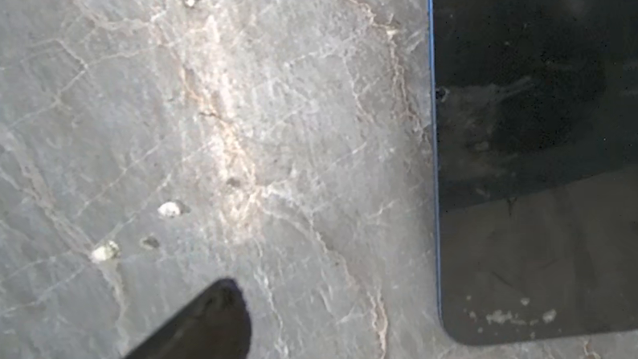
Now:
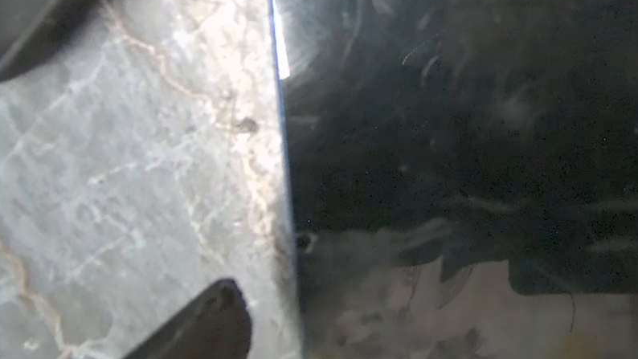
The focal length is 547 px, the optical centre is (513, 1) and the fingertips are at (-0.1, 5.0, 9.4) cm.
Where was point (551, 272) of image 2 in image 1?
[597, 110]
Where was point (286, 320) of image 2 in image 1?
[414, 161]
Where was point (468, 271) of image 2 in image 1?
[545, 111]
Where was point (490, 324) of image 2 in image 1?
[558, 149]
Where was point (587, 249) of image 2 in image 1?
[620, 94]
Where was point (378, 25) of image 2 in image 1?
out of view
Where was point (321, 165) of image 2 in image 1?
[455, 42]
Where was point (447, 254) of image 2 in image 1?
[532, 100]
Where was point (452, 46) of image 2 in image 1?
out of view
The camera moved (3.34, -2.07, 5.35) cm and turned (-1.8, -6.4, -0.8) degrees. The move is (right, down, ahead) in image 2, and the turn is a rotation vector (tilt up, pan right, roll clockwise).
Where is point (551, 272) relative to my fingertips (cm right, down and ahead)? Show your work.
Match in image 1: (597, 110)
Lens distortion: small
Without the rotation = (597, 110) rotated by (1.8, 6.4, 0.8) degrees = (659, 96)
Disparity in y = 96 - 272 = -176 px
Pixels from centre = 96 - 1 = 95 px
Depth = (focal length * move down - pixels from centre * move ahead) / disparity = (547 * (-2.07) - 95 * 5.35) / (-176) = (-1132.29 - 508.25) / (-176) = -1640.54 / (-176) = 9.3 cm
Right of the camera ~ 0.6 cm
Down from the camera ~ 4.3 cm
Offset = (right, down, depth) - fingertips = (0.6, 4.3, 9.3) - (-0.1, 5.0, 9.4) = (0.7, -0.7, -0.1) cm
Between the fingers? yes
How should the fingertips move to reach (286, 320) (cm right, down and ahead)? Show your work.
Match in image 1: (414, 161)
Lens distortion: small
Without the rotation = (414, 161) rotated by (1.8, 6.4, 0.8) degrees = (475, 139)
Disparity in x = 475 - 286 = 189 px
Pixels from centre = 475 - 513 = -38 px
Depth = (focal length * move right - pixels from centre * move ahead) / disparity = (547 * 3.34 - (-38) * 5.35) / 189 = (1826.98 - (-203.3)) / 189 = 2030.28 / 189 = 10.7 cm
Right of the camera ~ -4.5 cm
Down from the camera ~ 5.9 cm
Offset = (right, down, depth) - fingertips = (-4.5, 5.9, 10.7) - (-0.1, 5.0, 9.4) = (-4.4, 0.9, 1.3) cm
Between the fingers? maybe
